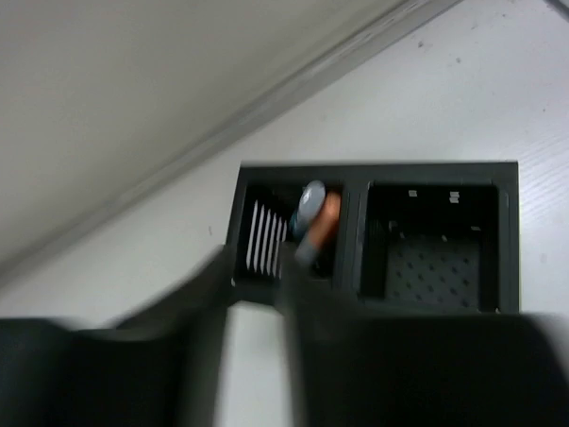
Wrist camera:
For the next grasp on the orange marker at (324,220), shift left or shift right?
right
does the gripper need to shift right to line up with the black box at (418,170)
Yes
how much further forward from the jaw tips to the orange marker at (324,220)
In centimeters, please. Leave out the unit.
8.3
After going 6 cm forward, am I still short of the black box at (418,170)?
Yes
